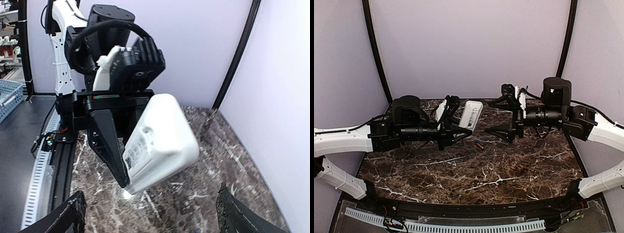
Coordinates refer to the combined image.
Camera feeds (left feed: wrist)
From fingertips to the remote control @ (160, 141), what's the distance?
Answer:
Approximately 0.039 m.
